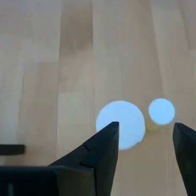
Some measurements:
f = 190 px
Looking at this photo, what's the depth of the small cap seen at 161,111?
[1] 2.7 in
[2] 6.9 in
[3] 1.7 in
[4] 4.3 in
2

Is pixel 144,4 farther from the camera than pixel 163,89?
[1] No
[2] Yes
2

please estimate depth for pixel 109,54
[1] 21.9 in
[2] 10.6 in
2

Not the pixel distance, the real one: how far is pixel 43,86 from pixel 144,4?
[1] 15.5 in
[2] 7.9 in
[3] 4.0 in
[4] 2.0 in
2

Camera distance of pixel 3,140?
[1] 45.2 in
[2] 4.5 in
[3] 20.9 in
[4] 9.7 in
4

